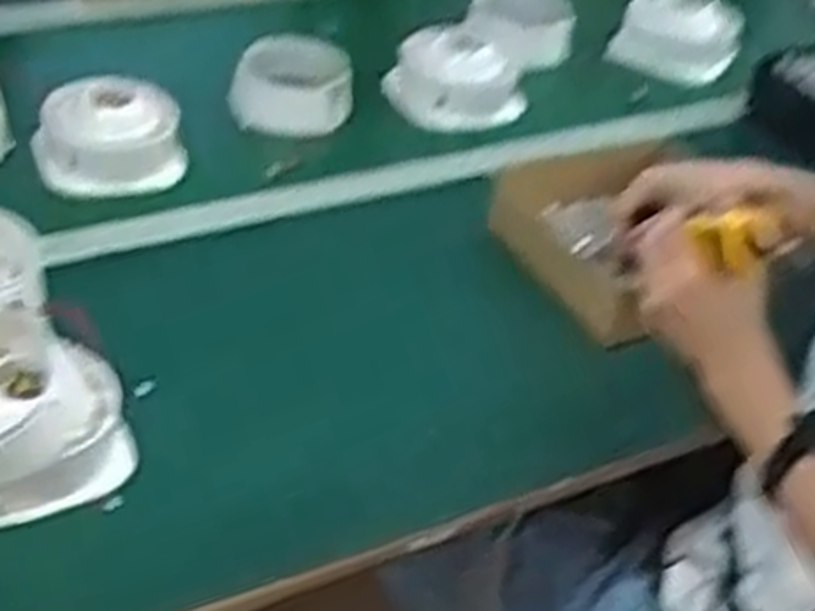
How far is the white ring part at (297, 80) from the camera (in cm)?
144.5
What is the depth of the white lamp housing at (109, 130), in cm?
134.3
